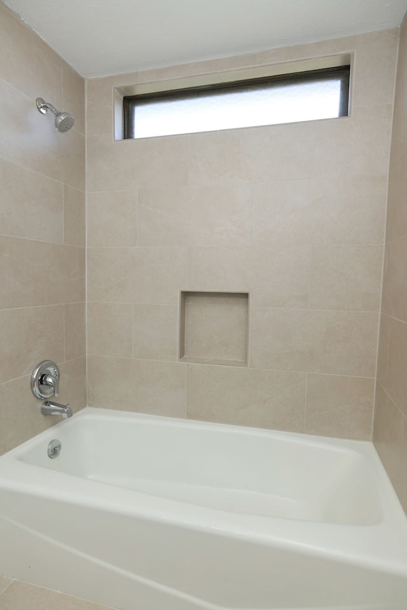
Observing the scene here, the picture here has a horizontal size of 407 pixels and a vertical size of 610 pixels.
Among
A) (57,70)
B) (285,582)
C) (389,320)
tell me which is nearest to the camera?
(285,582)

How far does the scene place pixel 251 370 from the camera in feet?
6.04

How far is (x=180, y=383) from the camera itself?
195 centimetres

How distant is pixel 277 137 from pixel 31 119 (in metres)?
1.21

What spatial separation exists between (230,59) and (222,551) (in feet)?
7.20

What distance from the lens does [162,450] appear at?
6.19ft

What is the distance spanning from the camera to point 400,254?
1.36m

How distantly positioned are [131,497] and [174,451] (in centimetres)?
69

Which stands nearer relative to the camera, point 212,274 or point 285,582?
point 285,582

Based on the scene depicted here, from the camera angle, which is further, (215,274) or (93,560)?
(215,274)

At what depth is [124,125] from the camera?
204 centimetres

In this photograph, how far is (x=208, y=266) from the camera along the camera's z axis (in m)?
1.85

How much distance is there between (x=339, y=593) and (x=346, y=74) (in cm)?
220

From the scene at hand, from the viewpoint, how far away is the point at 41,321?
5.59 feet

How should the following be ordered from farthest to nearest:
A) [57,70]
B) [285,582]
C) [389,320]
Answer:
[57,70]
[389,320]
[285,582]

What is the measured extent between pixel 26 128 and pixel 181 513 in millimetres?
1762

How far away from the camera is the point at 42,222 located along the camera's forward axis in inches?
66.5

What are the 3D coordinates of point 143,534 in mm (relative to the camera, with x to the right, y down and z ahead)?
(-205, 784, 1144)

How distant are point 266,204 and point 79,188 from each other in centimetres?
108

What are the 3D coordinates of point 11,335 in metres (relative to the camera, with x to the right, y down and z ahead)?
(-0.88, 0.14, 1.54)

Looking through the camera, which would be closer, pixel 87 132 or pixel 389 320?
pixel 389 320

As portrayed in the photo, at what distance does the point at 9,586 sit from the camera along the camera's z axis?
131 cm

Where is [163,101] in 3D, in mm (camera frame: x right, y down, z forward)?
(-238, -1202, 1978)
